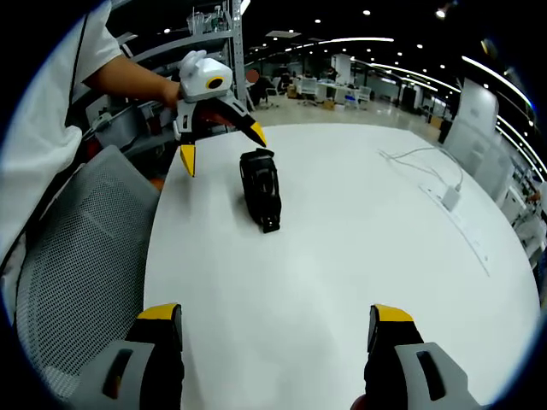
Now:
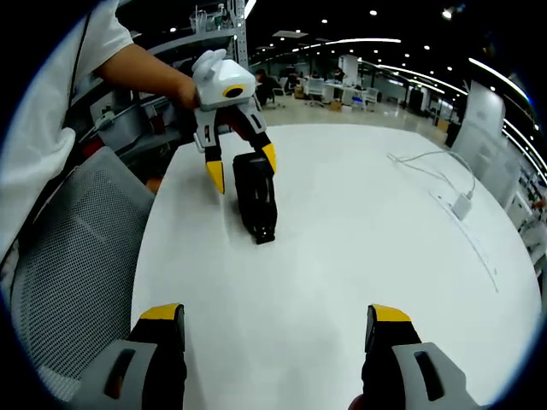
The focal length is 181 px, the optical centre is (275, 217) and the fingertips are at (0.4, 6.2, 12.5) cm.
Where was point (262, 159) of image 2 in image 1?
[268, 156]
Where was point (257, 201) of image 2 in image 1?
[264, 193]
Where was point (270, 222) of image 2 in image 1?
[275, 213]
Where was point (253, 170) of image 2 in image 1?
[260, 167]
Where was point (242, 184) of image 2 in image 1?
[249, 180]
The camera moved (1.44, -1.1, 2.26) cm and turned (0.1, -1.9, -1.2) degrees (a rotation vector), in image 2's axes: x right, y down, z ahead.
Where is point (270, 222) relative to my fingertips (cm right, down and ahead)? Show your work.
Match in image 1: (275, 213)
Lens distortion: small
Without the rotation = (275, 213) rotated by (-0.1, 1.9, 1.2) degrees = (281, 213)
Parallax in x = 281 - 270 = 11 px
Pixels from centre = 281 - 275 = 6 px
Depth = (focal length * move right - pixels from centre * move ahead) / parallax = (181 * 1.44 - 6 * 2.26) / 11 = (260.64 - 13.56) / 11 = 247.08 / 11 = 22.5 cm
Right of the camera = (x - centre x) * depth / focal length = (270 - 275) * 22.5 / 181 = -0.6 cm
Down from the camera = (y - centre y) * depth / focal length = (222 - 217) * 22.5 / 181 = 0.6 cm
From the fingertips = (right, down, depth) - fingertips = (-0.6, 0.6, 22.5) - (0.4, 6.2, 12.5) = (-1.0, -5.6, 10.0) cm
Between the fingers? no
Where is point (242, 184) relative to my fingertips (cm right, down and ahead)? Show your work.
Match in image 1: (249, 180)
Lens distortion: small
Without the rotation = (249, 180) rotated by (-0.1, 1.9, 1.2) degrees = (256, 180)
Parallax in x = 256 - 242 = 14 px
Pixels from centre = 256 - 275 = -19 px
Depth = (focal length * move right - pixels from centre * move ahead) / parallax = (181 * 1.44 - (-19) * 2.26) / 14 = (260.64 - (-42.94)) / 14 = 303.58 / 14 = 21.7 cm
Right of the camera ~ -4.1 cm
Down from the camera ~ -4.0 cm
From the fingertips = (right, down, depth) - fingertips = (-4.1, -4.0, 21.7) - (0.4, 6.2, 12.5) = (-4.5, -10.2, 9.2) cm
Between the fingers? no
